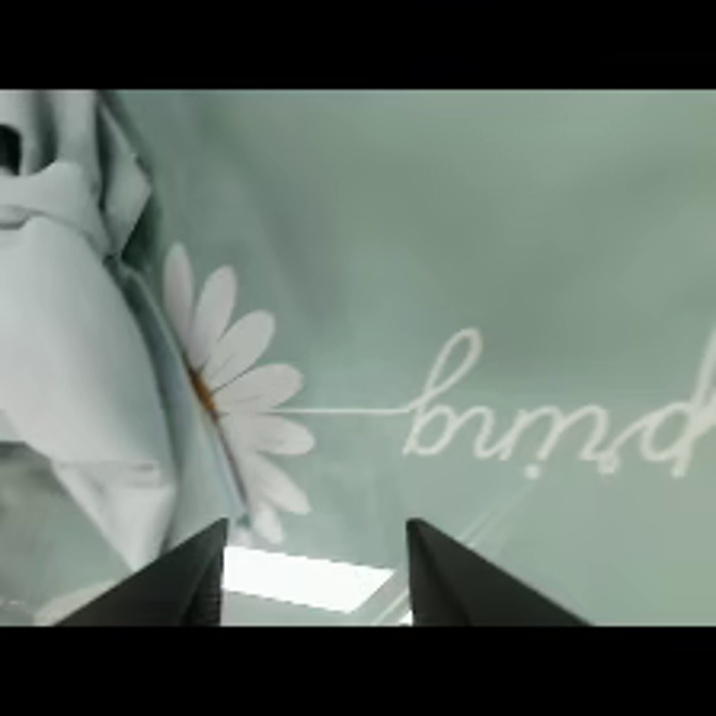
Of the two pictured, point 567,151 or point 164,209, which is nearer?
point 567,151

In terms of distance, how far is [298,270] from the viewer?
9.16 inches

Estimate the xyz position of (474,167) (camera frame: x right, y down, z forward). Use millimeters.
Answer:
(42, -60, 190)

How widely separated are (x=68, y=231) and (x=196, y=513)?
0.109m

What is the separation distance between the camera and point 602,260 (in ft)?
0.586

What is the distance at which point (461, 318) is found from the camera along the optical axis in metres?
0.205

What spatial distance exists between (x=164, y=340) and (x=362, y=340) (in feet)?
0.261

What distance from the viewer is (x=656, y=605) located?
198 mm

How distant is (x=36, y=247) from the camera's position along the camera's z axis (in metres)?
0.233

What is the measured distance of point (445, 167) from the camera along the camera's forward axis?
0.194m

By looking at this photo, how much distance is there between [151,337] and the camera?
0.871 feet

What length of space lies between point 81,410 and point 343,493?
9.1 cm

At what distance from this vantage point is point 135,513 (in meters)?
0.261

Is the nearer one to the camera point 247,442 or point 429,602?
point 429,602

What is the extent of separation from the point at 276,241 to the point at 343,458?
75mm

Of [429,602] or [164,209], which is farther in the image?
[164,209]

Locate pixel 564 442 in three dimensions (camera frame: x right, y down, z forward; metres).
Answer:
(0.069, 0.012, 0.199)

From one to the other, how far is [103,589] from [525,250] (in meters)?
0.261

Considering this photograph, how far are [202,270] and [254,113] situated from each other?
0.187 ft

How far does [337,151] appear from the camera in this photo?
0.696ft

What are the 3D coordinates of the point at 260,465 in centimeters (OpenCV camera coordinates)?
(-1.9, 2.5, 27.0)
